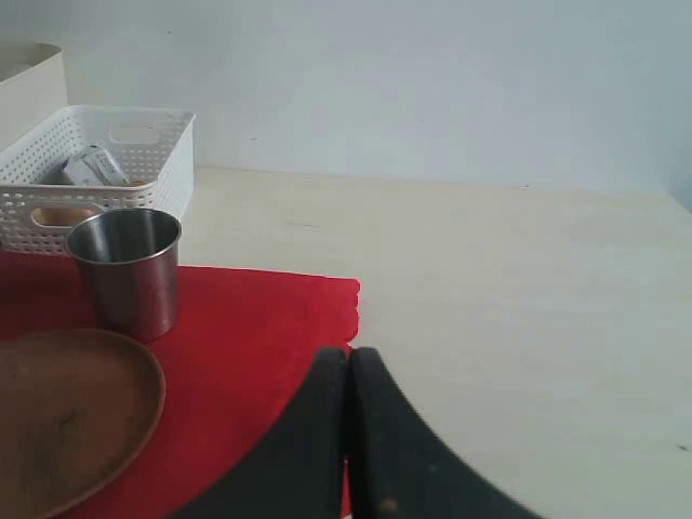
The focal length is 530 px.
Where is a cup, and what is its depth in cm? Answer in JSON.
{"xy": [123, 249], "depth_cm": 41.8}
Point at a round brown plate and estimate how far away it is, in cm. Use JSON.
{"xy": [82, 391], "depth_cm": 34.8}
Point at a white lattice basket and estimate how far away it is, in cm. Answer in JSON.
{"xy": [147, 140], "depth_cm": 62.6}
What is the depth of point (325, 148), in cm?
68.5
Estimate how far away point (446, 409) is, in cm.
36.9
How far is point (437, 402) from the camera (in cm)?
37.3
